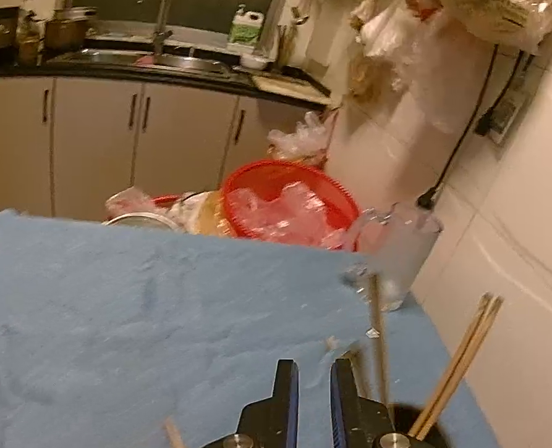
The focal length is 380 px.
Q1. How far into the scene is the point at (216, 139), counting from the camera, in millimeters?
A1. 1449 millimeters

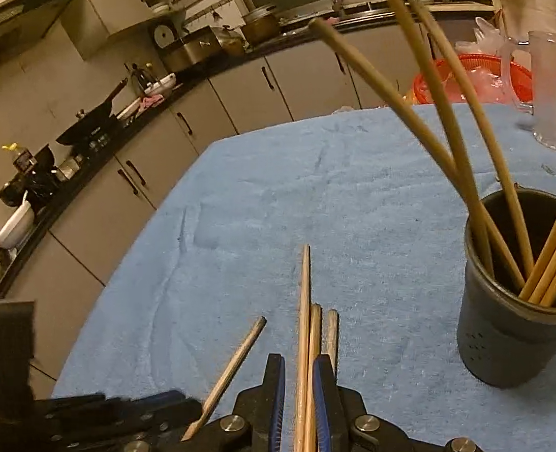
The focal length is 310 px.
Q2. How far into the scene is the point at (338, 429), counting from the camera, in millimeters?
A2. 68 millimeters

